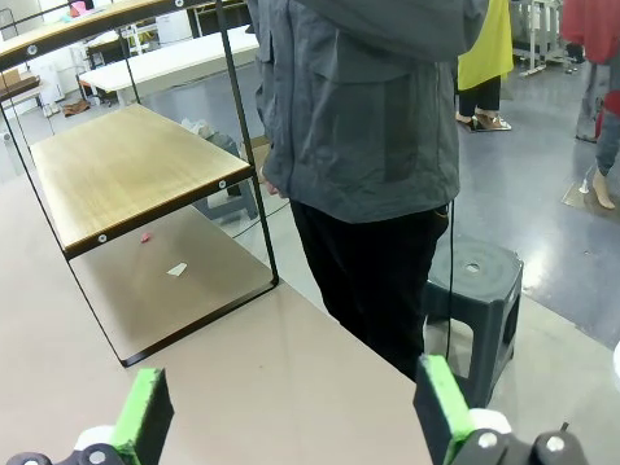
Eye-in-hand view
Of pixel (105, 226) and pixel (589, 178), the one sitting further away is pixel (589, 178).
Of pixel (99, 333) and pixel (66, 139), the one sitting further away is pixel (66, 139).
Of pixel (571, 272) and pixel (317, 139), the one sitting further away is pixel (571, 272).
Pixel (602, 288) lies at roughly 152.9 centimeters from the camera.
The straight-line distance between pixel (105, 226) and pixel (571, 272) is 174.1 centimeters.
The segment joining pixel (317, 139) and pixel (66, 139) has a length of 38.5 centimeters.
